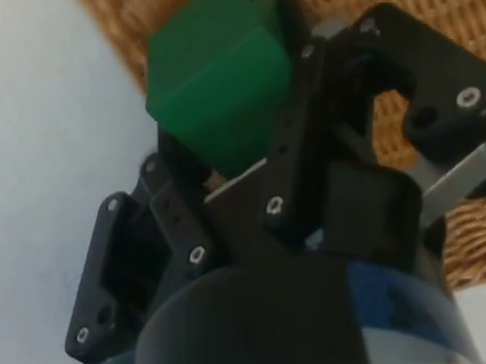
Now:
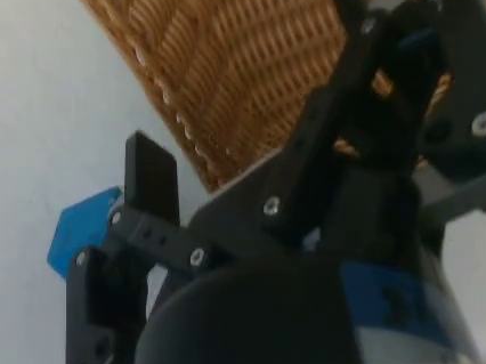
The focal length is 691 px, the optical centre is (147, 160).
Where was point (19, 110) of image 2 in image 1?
[43, 185]
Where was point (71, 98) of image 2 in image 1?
[100, 174]
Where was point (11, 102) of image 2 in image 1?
[35, 177]
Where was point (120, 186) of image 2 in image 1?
hidden
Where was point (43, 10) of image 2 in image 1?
[79, 90]
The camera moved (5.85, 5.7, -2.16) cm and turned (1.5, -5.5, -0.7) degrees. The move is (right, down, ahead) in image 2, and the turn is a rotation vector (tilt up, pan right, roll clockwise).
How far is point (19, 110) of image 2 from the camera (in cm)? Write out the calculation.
Same point in image 1: (43, 185)
Lens distortion: small
Without the rotation = (43, 185) rotated by (-1.5, 5.5, 0.7) degrees = (110, 202)
Parallax in y = 202 - 110 = 92 px
Pixels from centre = 202 - 160 = 42 px
Depth = (focal length * move down - pixels from centre * move ahead) / parallax = (691 * 5.7 - 42 * (-2.16)) / 92 = (3938.7 - (-90.72)) / 92 = 4029.42 / 92 = 43.8 cm
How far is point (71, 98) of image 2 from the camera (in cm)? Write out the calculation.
Same point in image 1: (100, 174)
Lens distortion: small
Without the rotation = (100, 174) rotated by (-1.5, 5.5, 0.7) degrees = (166, 192)
Parallax in x = 166 - 71 = 95 px
Pixels from centre = 166 - 147 = 19 px
Depth = (focal length * move right - pixels from centre * move ahead) / parallax = (691 * 5.85 - 19 * (-2.16)) / 95 = (4042.35 - (-41.04)) / 95 = 4083.39 / 95 = 43.0 cm
